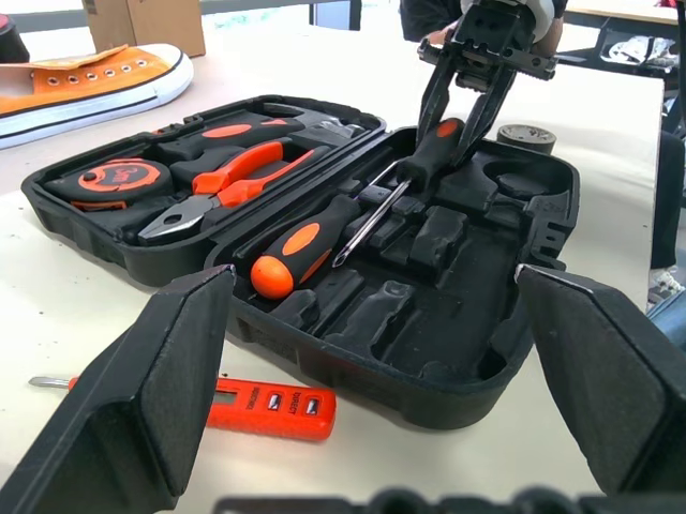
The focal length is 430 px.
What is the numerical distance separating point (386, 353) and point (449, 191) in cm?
13.7

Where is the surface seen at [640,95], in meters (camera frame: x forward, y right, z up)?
(0.547, 0.389, 0.213)

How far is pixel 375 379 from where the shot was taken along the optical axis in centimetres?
14.1

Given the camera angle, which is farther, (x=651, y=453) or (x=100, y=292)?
(x=100, y=292)

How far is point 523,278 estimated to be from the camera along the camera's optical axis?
103 millimetres

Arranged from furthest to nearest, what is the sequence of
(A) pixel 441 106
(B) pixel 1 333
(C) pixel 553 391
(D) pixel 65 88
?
1. (D) pixel 65 88
2. (A) pixel 441 106
3. (B) pixel 1 333
4. (C) pixel 553 391

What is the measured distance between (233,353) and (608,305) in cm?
14.2

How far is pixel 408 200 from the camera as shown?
247 millimetres

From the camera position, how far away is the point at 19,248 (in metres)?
0.227

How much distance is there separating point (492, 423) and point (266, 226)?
13.6 centimetres

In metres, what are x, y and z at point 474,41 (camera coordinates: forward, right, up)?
(0.269, 0.084, 0.140)

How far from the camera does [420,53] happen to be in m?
0.307

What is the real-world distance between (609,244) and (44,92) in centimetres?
45.9

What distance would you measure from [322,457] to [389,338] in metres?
0.052

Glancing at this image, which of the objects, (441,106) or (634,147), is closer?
(441,106)

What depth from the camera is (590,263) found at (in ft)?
0.799

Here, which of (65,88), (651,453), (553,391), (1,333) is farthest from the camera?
(65,88)

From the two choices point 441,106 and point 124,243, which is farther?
point 441,106

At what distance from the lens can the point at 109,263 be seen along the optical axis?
0.221 meters

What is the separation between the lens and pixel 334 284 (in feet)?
0.640

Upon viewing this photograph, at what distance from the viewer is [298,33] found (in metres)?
0.824

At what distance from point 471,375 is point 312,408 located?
2.41 inches

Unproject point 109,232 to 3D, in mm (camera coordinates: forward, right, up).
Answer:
(203, -113, 12)
